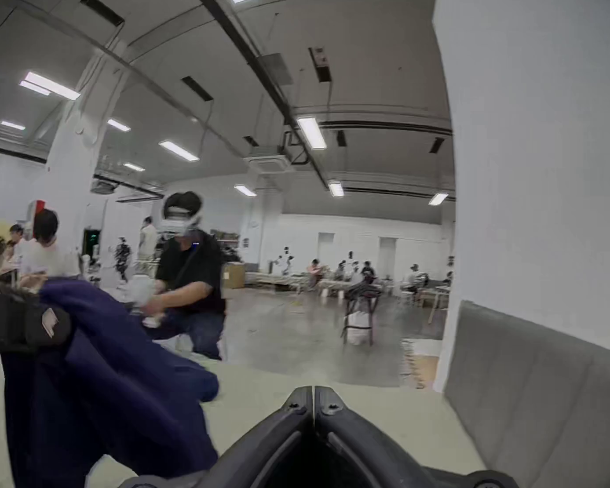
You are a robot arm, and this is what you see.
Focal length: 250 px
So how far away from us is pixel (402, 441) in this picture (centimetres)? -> It's about 49.7 centimetres away.
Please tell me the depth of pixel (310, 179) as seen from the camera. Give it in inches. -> Around 383.8 inches.
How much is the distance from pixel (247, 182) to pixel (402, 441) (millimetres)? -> 10636 millimetres
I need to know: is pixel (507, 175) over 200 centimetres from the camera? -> nope
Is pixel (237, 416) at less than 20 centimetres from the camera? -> nope
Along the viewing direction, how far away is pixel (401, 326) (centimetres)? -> About 407.6 centimetres from the camera.
